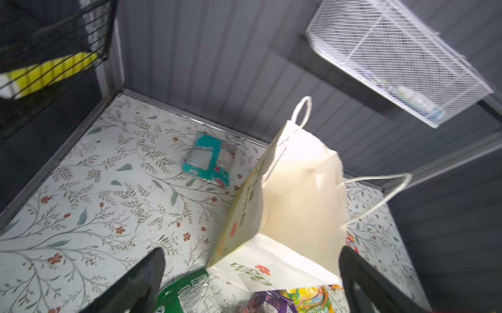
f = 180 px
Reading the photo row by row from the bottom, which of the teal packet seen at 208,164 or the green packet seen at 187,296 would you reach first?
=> the green packet
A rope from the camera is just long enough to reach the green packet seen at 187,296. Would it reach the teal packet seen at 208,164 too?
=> no
